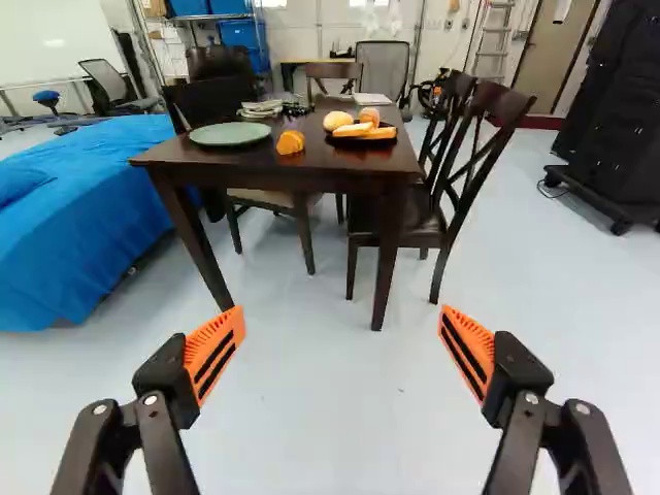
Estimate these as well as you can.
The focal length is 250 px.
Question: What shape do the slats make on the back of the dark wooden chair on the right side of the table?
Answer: They cross in an X.

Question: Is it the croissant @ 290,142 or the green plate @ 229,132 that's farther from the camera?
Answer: The green plate

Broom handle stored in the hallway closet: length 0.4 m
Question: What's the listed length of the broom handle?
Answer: It's listed as 0.4 m.

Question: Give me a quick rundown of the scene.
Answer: A dark wood dining table with matching chairs stands on a pale, smooth floor, with a plate and some bread-like items on top. To the left is a low bed-like surface under a bright blue cover, and the background has office chairs, shelving with blue bins and a ladder. Two orange-tipped gripper fingers are in the foreground.

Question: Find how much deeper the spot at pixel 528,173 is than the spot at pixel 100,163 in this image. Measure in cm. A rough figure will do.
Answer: 133 cm

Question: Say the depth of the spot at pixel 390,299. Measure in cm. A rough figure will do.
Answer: 122 cm

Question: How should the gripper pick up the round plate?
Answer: Pinch it by the rim and keep it level while lifting slowly.

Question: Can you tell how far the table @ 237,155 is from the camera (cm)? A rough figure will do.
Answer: 69 cm

